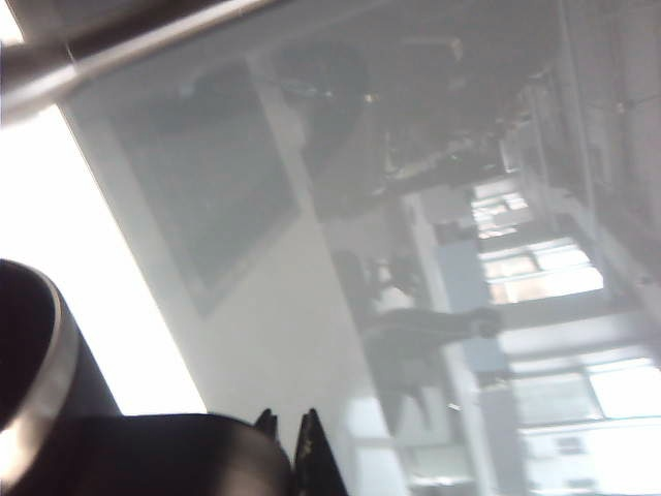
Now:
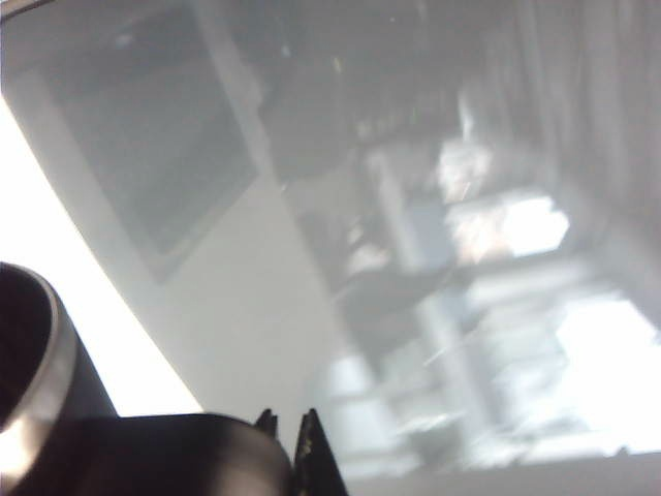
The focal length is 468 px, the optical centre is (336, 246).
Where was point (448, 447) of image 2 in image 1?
out of view
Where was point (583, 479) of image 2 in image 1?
out of view
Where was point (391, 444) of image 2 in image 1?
out of view
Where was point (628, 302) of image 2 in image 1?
out of view
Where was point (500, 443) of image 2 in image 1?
out of view
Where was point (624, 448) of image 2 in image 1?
out of view
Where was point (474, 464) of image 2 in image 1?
out of view
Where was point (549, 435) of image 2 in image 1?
out of view
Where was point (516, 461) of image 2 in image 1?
out of view
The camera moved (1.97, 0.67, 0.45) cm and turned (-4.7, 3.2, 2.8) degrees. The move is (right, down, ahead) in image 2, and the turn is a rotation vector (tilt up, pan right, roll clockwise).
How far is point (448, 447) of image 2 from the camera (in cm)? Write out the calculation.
In image 1: out of view, so can't triangulate
Estimated depth ≈ 42.8 cm
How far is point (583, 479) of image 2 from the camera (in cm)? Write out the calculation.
In image 1: out of view, so can't triangulate
Estimated depth ≈ 42.9 cm
